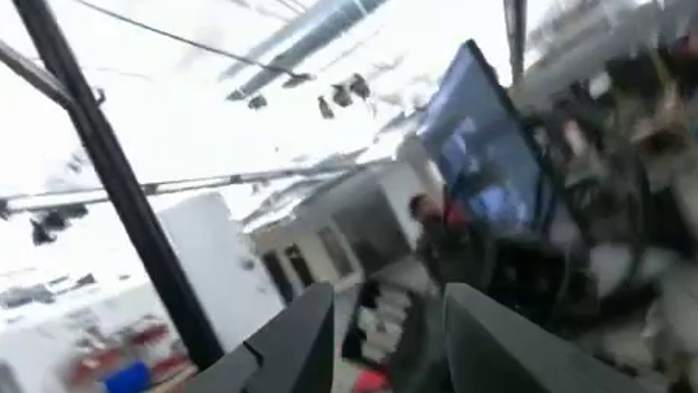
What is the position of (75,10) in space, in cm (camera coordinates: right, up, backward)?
(-165.9, 112.7, -305.1)

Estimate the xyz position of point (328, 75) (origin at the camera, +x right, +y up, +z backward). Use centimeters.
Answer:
(-19.3, 114.7, -482.0)

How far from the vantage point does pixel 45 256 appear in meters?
4.51

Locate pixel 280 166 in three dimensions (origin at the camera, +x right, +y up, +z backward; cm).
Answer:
(-66.2, 28.9, -489.8)

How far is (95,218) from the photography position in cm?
482.2

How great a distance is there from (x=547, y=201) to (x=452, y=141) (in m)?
0.38

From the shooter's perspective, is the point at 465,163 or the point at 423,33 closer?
the point at 465,163

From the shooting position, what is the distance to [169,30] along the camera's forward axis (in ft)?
11.90

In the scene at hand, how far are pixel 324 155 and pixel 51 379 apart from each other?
315.9cm

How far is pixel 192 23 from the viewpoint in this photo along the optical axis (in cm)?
369.5

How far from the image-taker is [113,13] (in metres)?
3.27

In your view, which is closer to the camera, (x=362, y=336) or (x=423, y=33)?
(x=362, y=336)

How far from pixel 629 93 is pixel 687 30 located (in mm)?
756

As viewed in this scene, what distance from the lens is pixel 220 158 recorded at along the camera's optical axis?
15.464 feet

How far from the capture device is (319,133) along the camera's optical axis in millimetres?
4927

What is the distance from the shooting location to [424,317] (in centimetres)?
27.6

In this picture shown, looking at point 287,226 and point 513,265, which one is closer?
point 513,265

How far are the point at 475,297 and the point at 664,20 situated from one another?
18.830 ft

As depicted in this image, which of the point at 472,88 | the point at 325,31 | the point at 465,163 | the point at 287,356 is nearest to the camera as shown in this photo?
the point at 287,356

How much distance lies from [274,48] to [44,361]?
11.103 feet

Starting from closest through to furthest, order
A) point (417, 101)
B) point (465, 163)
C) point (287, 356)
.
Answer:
point (287, 356), point (465, 163), point (417, 101)

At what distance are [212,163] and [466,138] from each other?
3.86 meters

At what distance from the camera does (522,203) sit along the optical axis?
3.356ft
